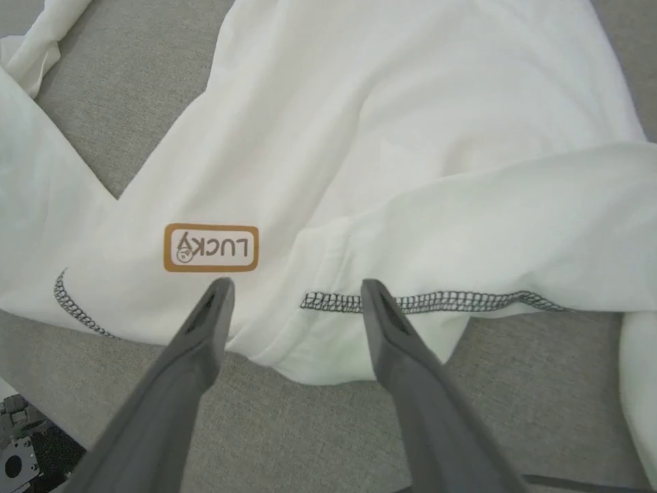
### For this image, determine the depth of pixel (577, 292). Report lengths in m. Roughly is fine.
Roughly 0.16 m from the viewpoint.

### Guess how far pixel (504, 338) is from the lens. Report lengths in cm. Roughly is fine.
It's roughly 17 cm from the lens.

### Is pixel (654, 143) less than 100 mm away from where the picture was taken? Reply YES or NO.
NO

